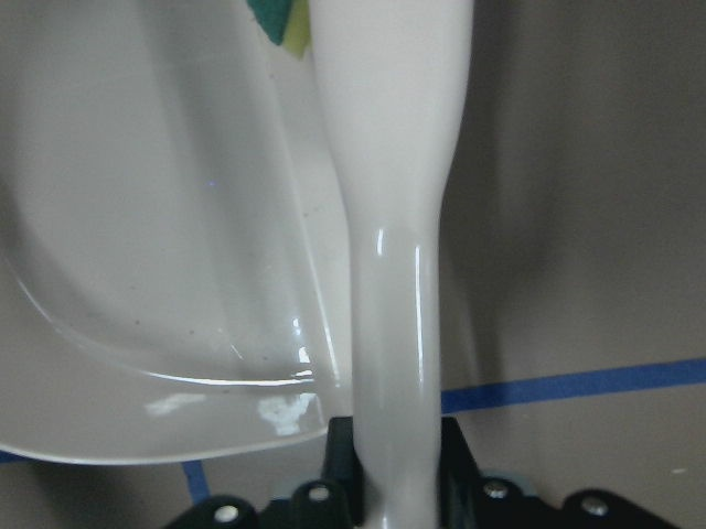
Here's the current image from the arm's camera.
Input: If you measured straight from the point at <424, 500> to the point at <93, 267> with a ruler, what would you get?
Options: 12 inches | 6 inches
Output: 6 inches
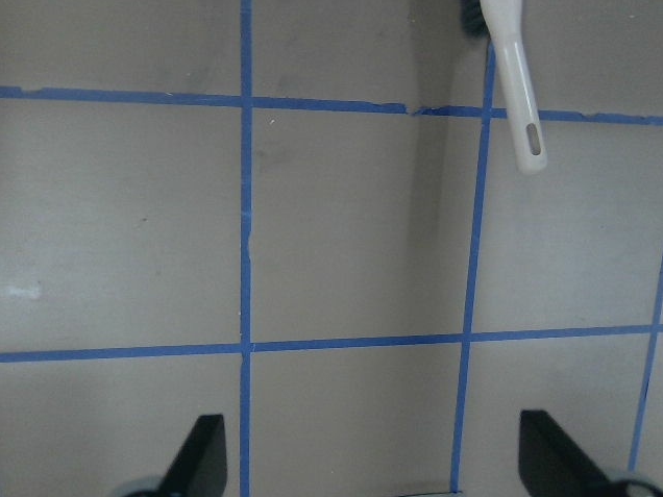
Input: If you measured straight from the point at <389, 156> to the point at <296, 339> with a ruler, what would you get?
Options: 8 inches | 5 inches
Output: 8 inches
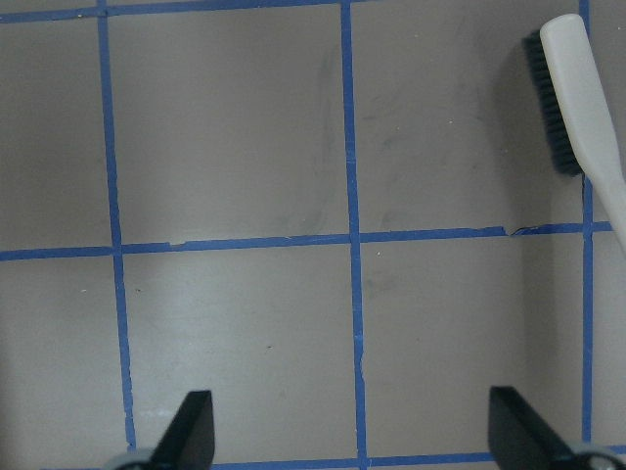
Input: If you measured straight from the point at <319, 446> to the point at <201, 42> with a ruler, what would you get?
Options: 55 inches | 10 inches | 31 inches | 17 inches
Output: 17 inches
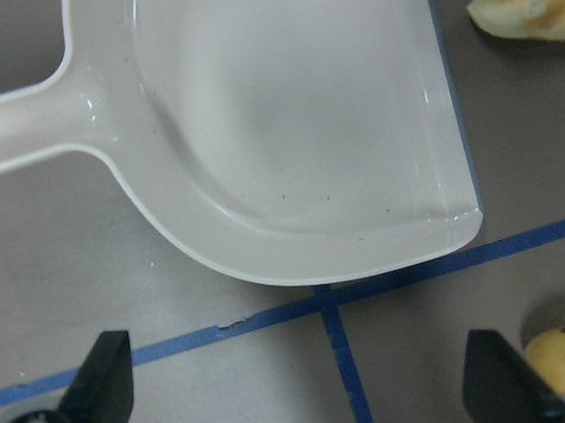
Input: If you measured straight from the point at <245, 239> to the point at <351, 351> with a ruler, what would you get?
Options: 2 inches | 3 inches
Output: 3 inches
